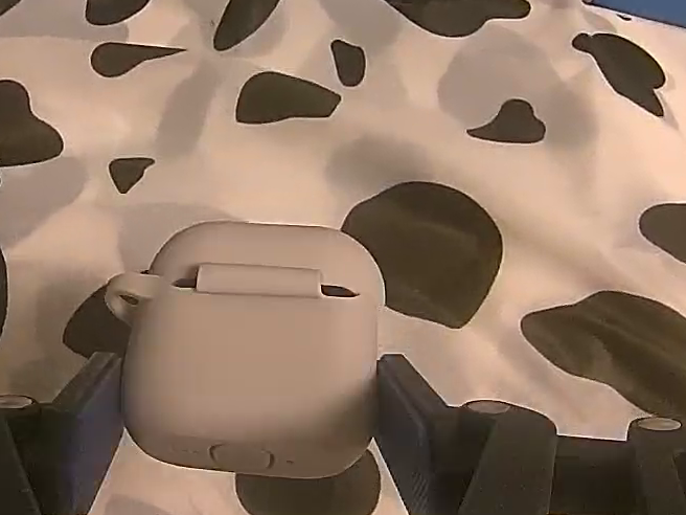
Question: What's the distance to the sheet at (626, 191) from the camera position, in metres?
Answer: 0.32 metres

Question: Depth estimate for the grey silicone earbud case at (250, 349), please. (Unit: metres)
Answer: 0.13 metres

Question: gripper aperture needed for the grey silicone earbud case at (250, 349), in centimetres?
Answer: 4 centimetres

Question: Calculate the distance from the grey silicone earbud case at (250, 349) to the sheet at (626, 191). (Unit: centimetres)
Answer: 25 centimetres

